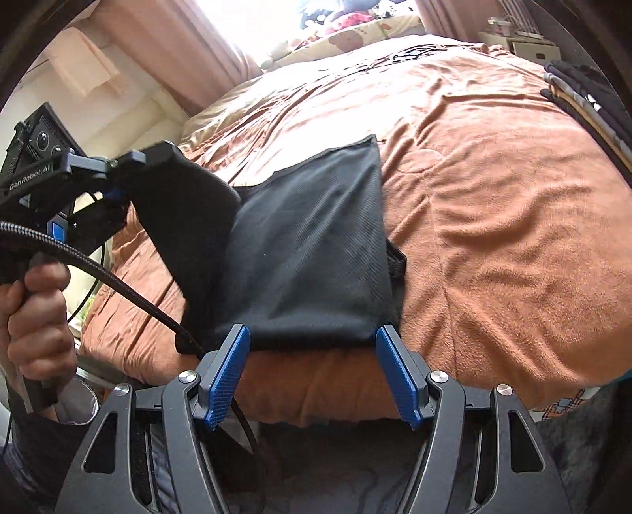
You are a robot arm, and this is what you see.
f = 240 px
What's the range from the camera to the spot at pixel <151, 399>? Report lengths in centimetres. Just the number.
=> 6.5
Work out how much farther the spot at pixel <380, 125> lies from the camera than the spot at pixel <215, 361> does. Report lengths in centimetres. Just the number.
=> 29.0
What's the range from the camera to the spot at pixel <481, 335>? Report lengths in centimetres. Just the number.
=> 14.0
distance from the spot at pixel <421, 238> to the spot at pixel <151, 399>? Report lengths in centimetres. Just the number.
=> 22.2
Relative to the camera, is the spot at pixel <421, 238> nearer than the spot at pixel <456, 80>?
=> Yes
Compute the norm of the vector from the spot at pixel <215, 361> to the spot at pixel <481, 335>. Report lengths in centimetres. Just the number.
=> 16.1
